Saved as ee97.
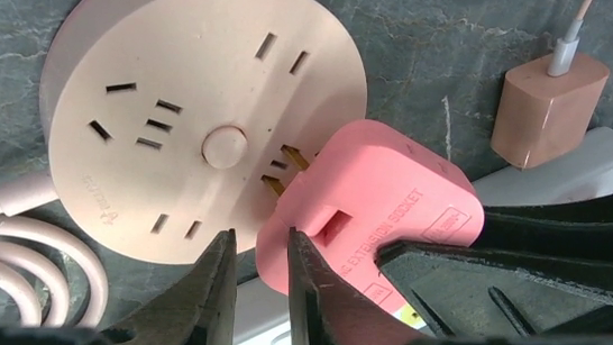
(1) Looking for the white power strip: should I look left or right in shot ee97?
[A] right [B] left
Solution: A
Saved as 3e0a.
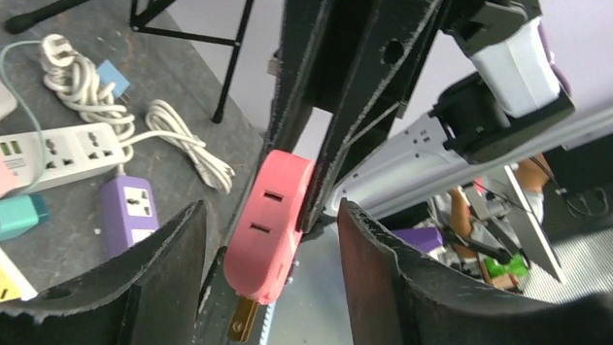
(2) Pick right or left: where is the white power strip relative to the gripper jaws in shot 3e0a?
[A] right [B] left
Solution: B
